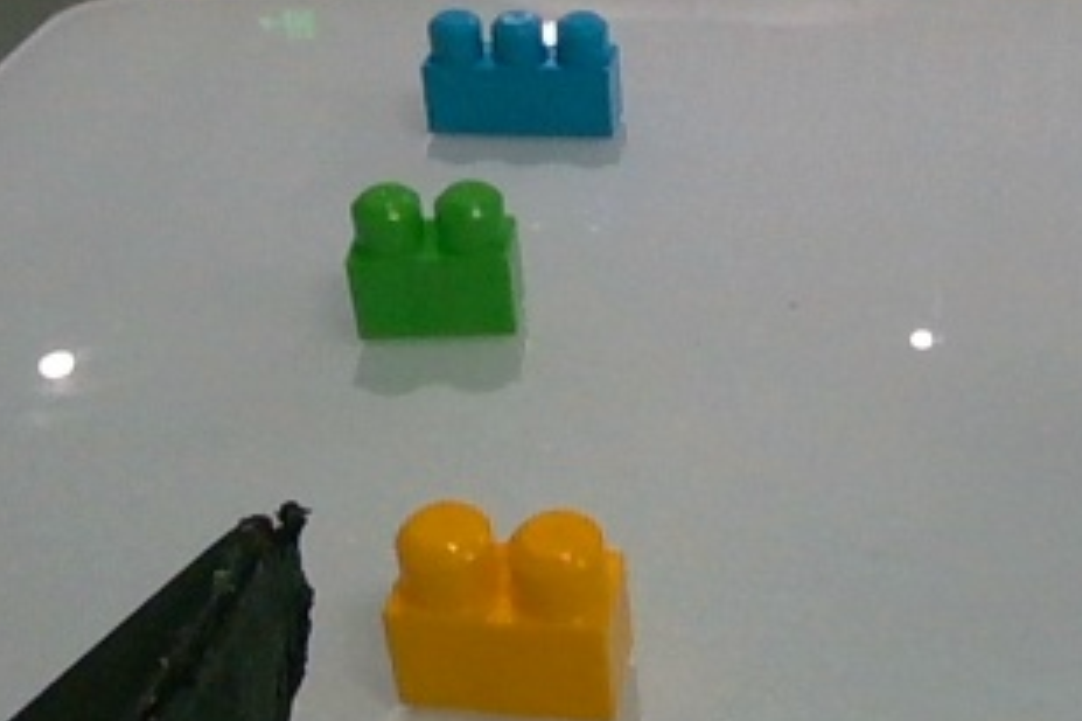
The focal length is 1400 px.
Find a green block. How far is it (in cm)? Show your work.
Location: (439, 274)
Edge pixels: (347, 262), (515, 256)
Size in pixels = √((515 - 347)² + (262 - 256)²) = 168 px
True size ≈ 6.4 cm
Distance = focal length · true size / size in pixels = 1400 · 6.4 / 168 = 53.3 cm
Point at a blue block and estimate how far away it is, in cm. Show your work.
Location: (509, 89)
Edge pixels: (425, 73), (618, 73)
Size in pixels = 618 - 425 = 193 px
True size ≈ 9.7 cm
Distance = focal length · true size / size in pixels = 1400 · 9.7 / 193 = 70.4 cm
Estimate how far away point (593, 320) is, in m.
0.568
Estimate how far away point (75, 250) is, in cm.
62.9
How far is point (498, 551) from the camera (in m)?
0.384
